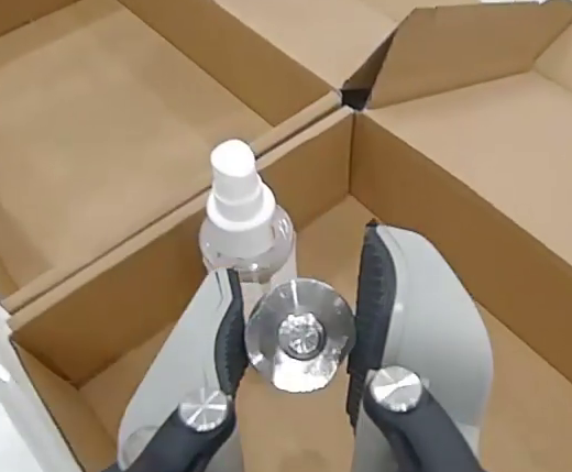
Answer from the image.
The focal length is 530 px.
- How far off is the spot at pixel (413, 42) from the spot at pixel (63, 339)?
Options: 12 centimeters | 17 centimeters | 35 centimeters | 25 centimeters
- 25 centimeters
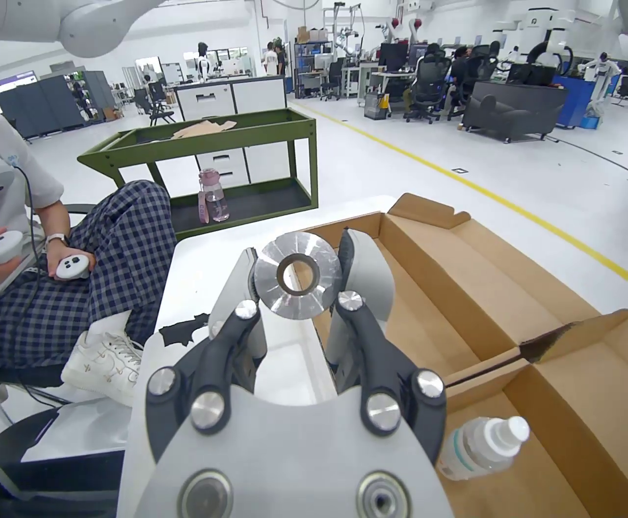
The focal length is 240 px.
- How far off is the spot at pixel (350, 311) from the green cart at (206, 146)?
Options: 21 centimeters | 149 centimeters | 41 centimeters | 78 centimeters
- 78 centimeters
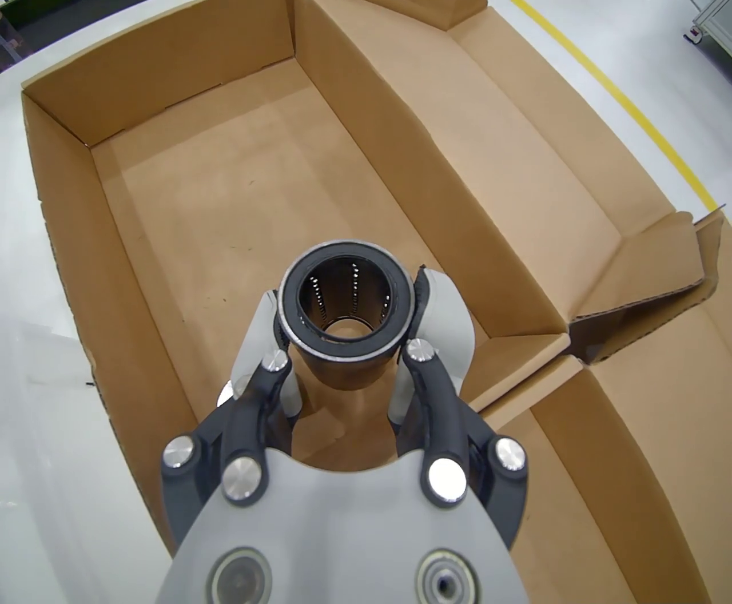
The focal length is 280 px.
- How far off is the spot at pixel (65, 509) from the spot at pixel (618, 210)?
Options: 26 centimeters | 52 centimeters
- 52 centimeters
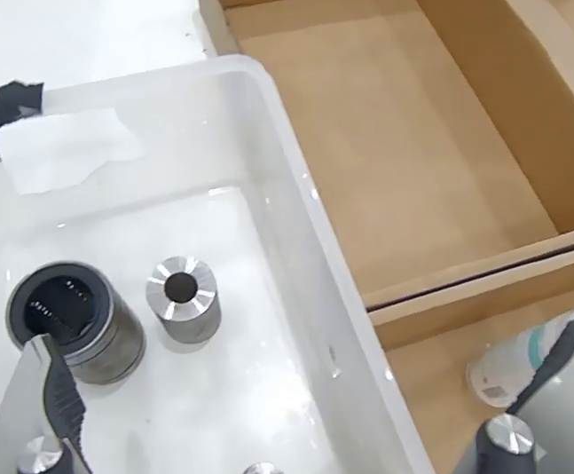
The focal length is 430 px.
- How far off is the spot at pixel (546, 43) from the spot at pixel (319, 108)?
Options: 18 centimeters | 29 centimeters
- 18 centimeters
